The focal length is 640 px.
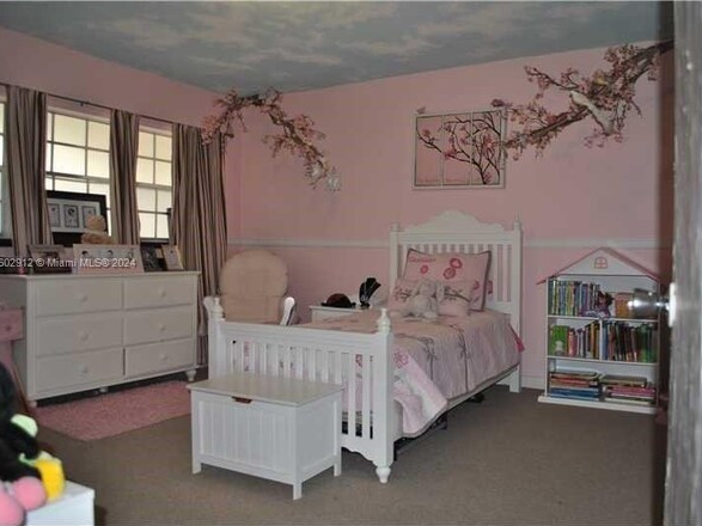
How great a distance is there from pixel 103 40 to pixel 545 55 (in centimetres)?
313

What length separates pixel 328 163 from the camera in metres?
5.66

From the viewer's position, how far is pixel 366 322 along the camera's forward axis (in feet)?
12.9

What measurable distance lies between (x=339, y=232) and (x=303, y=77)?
4.40 feet

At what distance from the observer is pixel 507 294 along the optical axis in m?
4.70

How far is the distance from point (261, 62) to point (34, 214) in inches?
77.3

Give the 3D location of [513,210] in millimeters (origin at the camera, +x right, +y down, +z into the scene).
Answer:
(1232, -394, 4854)

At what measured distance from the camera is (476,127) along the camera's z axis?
4960mm

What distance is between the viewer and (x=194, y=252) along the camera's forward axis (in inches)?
218

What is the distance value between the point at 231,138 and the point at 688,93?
5.45m

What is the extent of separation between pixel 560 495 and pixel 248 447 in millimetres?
1356

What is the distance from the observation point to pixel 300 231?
586 cm

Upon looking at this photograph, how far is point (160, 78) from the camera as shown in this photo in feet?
17.5

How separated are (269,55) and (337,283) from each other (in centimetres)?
200

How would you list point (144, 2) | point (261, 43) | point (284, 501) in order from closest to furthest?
point (284, 501) → point (144, 2) → point (261, 43)

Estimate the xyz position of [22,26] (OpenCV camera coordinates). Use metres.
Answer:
(-2.14, -1.54, 4.22)

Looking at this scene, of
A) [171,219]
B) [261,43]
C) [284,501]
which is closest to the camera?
[284,501]

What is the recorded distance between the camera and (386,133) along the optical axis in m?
5.38

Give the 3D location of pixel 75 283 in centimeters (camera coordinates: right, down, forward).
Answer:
(-181, 14, 426)

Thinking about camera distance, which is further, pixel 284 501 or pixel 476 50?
pixel 476 50

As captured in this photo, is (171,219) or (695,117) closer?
(695,117)

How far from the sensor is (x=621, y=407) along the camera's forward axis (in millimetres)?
4187

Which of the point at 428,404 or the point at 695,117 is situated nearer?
the point at 695,117
